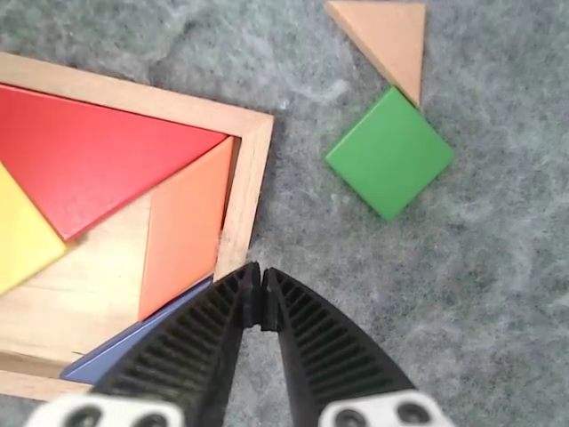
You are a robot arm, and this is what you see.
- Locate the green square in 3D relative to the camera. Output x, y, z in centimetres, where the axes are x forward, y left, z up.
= [14.9, -4.2, 2.0]
